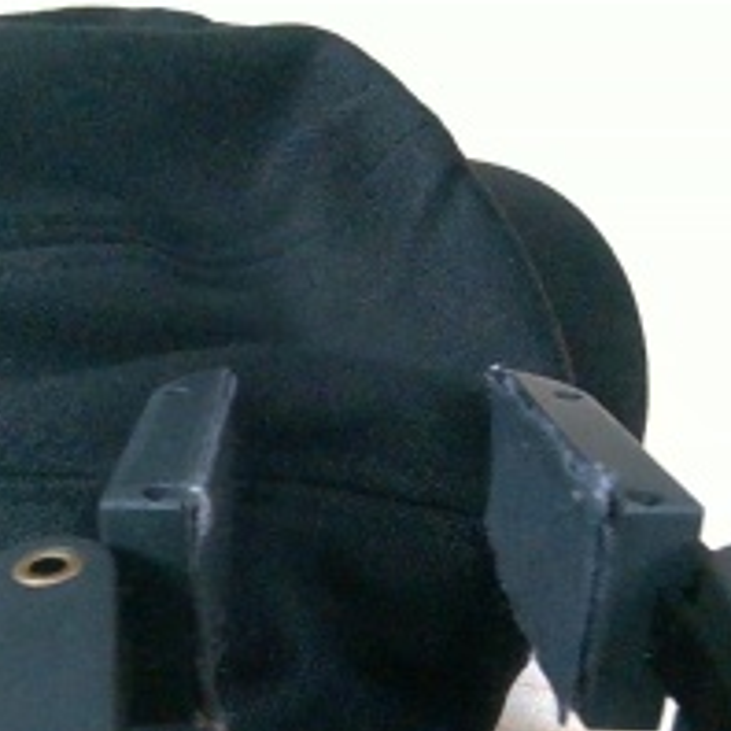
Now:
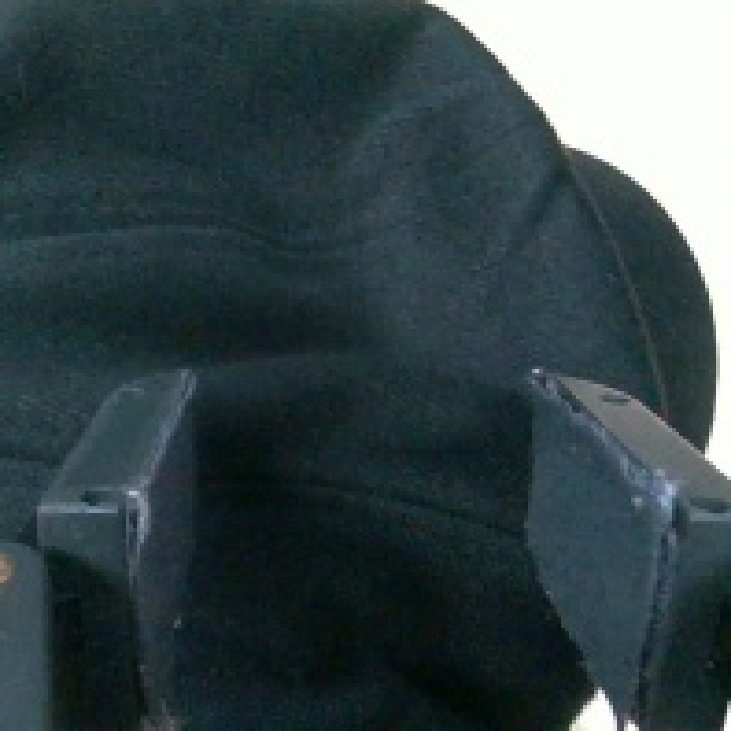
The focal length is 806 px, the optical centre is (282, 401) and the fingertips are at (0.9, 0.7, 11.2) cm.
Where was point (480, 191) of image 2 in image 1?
[382, 194]
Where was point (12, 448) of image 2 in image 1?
out of view
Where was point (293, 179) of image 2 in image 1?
[204, 200]
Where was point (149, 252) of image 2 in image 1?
[55, 270]
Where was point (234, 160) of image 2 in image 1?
[143, 185]
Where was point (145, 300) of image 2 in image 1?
[53, 315]
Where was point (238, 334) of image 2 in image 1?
[148, 343]
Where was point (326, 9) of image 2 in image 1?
[222, 40]
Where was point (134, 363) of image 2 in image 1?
[44, 374]
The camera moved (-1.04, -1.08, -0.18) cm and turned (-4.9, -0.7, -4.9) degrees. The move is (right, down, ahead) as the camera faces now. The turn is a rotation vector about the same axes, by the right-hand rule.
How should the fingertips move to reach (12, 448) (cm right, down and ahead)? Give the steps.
Match in image 1: out of view, so can't triangulate
Depth ≈ 9.6 cm
Right of the camera = (x − centre x) × depth ÷ focal length = (12 − 282) × 9.6 ÷ 806 = -3.2 cm
Down from the camera = (y − centre y) × depth ÷ focal length = (448 − 401) × 9.6 ÷ 806 = 0.6 cm
Offset = (right, down, depth) − fingertips = (-3.2, 0.6, 9.6) − (0.9, 0.7, 11.2) = (-4.1, -0.1, -1.6) cm
Between the fingers? maybe
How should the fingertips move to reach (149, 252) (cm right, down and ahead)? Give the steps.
Match in image 1: (55, 270)
Lens distortion: small
With the camera's turn undone = (55, 270) rotated by (4.9, 0.7, 4.9) degrees = (77, 180)
Parallax in x = 77 − 149 = -72 px
Pixels from centre = 77 − 282 = -205 px
Depth = (focal length × move right − pixels from centre × move ahead) ÷ parallax = (806 × (-1.04) − (-205) × (-0.18)) ÷ (-72) = (-838.24 − 36.9) ÷ (-72) = -875.14 ÷ (-72) = 12.2 cm
Right of the camera = (x − centre x) × depth ÷ focal length = (149 − 282) × 12.2 ÷ 806 = -2.0 cm
Down from the camera = (y − centre y) × depth ÷ focal length = (252 − 401) × 12.2 ÷ 806 = -2.3 cm
Offset = (right, down, depth) − fingertips = (-2.0, -2.3, 12.2) − (0.9, 0.7, 11.2) = (-2.9, -3.0, 1.0) cm
Between the fingers? no
